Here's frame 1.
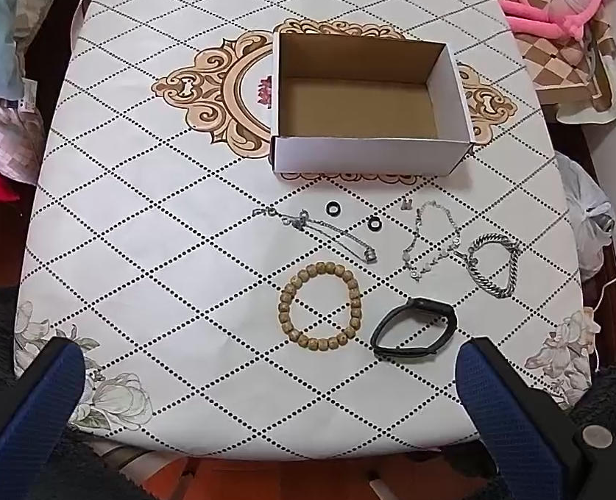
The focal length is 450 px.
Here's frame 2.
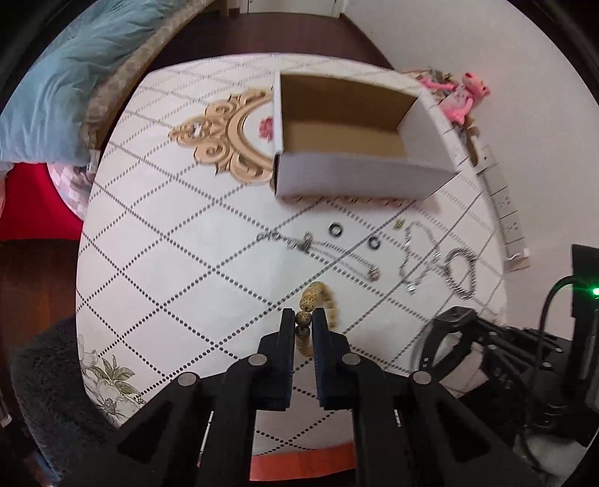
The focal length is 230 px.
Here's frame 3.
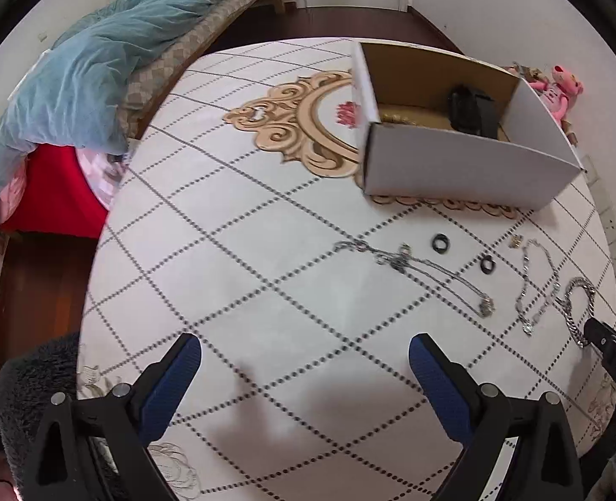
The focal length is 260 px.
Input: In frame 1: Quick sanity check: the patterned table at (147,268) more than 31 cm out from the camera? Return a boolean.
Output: true
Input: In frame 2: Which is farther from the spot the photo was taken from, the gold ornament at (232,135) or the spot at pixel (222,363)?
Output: The gold ornament at (232,135) is the more distant one.
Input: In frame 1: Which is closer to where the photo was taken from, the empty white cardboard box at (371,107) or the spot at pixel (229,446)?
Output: the spot at pixel (229,446)
